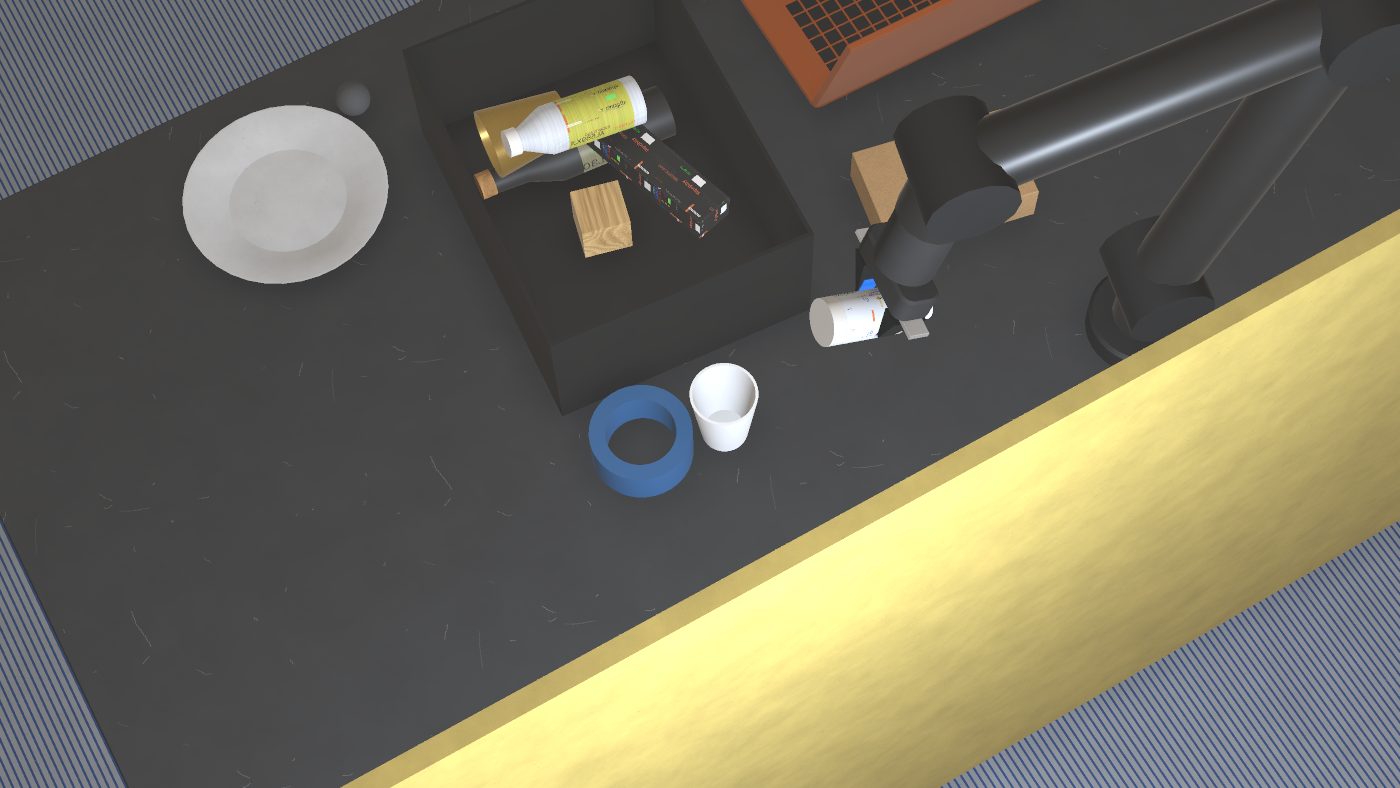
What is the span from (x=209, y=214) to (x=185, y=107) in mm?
928

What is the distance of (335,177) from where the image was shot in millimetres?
2564

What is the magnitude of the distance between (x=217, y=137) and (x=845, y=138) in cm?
72.0

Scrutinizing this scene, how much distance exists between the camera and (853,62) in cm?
244.8

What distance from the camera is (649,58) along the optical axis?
103.39 inches

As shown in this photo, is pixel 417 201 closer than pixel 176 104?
Yes

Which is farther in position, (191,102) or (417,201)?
(191,102)

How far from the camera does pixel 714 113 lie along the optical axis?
251.0 cm

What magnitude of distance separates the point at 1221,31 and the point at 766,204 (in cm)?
62.5

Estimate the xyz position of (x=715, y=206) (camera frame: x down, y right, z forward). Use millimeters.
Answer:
(-203, 17, 2433)

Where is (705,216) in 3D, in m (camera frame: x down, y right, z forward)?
(-0.192, 0.006, 2.427)

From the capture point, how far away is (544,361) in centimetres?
238.2

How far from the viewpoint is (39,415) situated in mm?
2448

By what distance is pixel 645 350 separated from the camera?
2388 mm

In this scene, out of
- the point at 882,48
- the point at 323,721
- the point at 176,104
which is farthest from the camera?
the point at 176,104

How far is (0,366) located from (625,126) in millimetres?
739

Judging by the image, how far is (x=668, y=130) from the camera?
254.2cm
